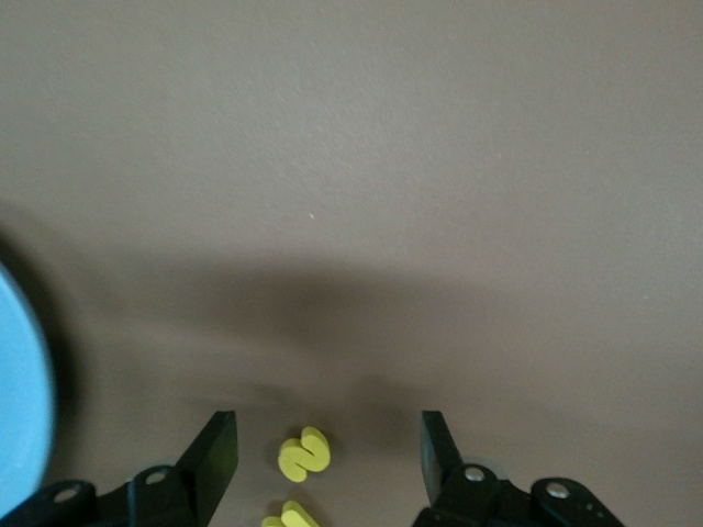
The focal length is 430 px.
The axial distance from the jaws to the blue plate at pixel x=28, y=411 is 0.7 inches.
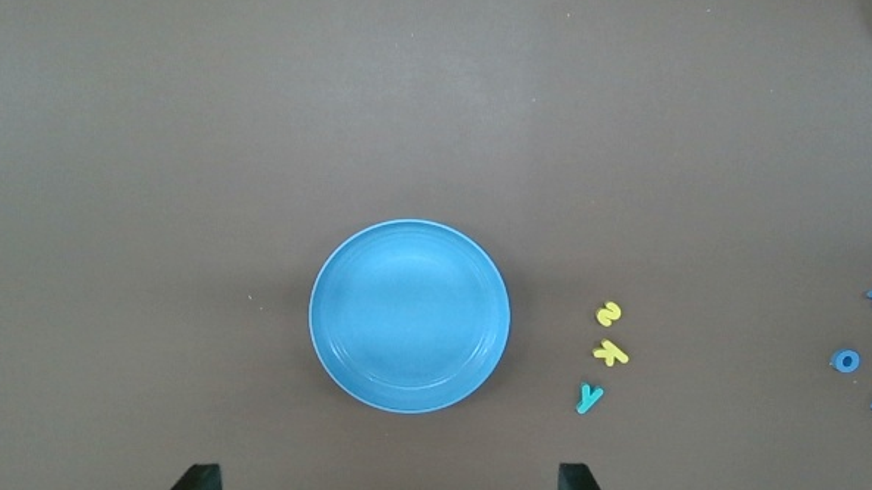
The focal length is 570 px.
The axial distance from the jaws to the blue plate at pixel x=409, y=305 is 16.4 inches.
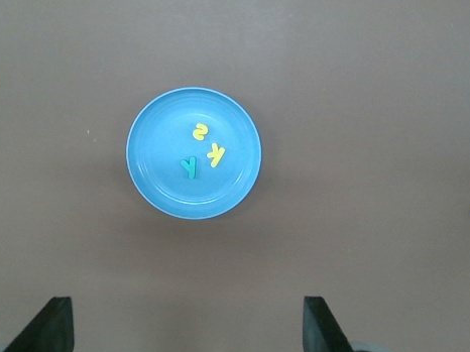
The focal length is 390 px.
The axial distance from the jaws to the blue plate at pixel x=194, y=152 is 17.1 inches.
